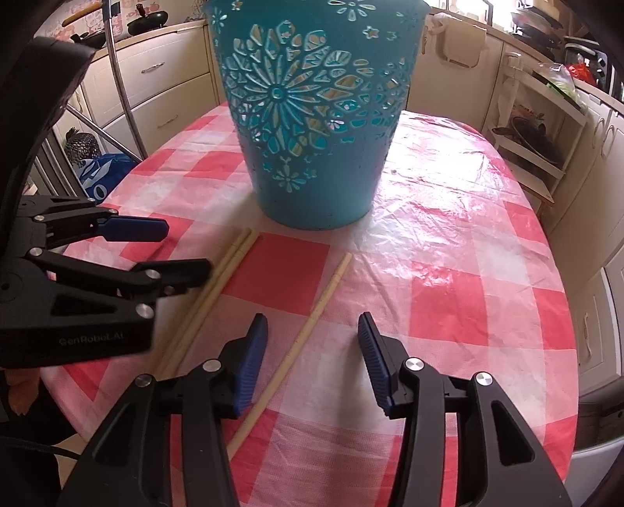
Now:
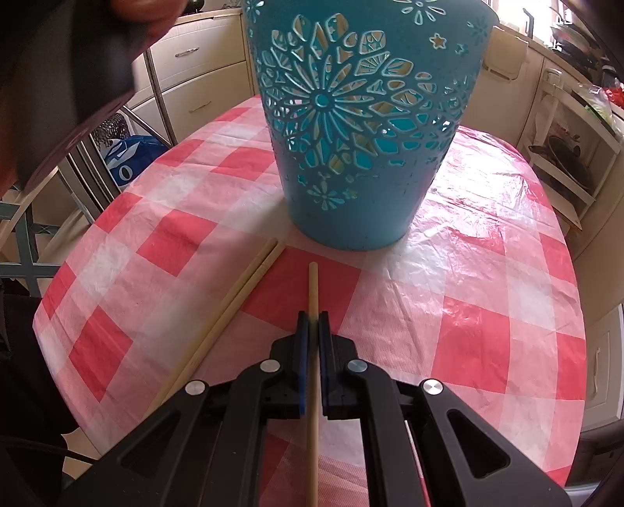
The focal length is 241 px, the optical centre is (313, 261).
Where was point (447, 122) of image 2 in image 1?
[389, 100]
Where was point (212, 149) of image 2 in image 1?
[184, 156]
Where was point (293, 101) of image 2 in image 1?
[254, 97]
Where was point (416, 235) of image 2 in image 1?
[379, 211]
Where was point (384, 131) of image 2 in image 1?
[333, 113]
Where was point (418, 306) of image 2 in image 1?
[387, 272]
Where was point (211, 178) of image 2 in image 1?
[185, 181]
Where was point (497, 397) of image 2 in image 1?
[481, 350]
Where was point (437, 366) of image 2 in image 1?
[413, 324]
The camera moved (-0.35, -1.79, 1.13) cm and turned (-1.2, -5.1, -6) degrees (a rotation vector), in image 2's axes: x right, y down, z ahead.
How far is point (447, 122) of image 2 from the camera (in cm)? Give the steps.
Same point in image 1: (389, 100)
Lens distortion: too large to triangulate
Estimated depth ≈ 8.3 cm
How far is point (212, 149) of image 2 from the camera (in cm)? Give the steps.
Same point in image 1: (184, 156)
Lens distortion: too large to triangulate
Estimated depth ≈ 24.8 cm
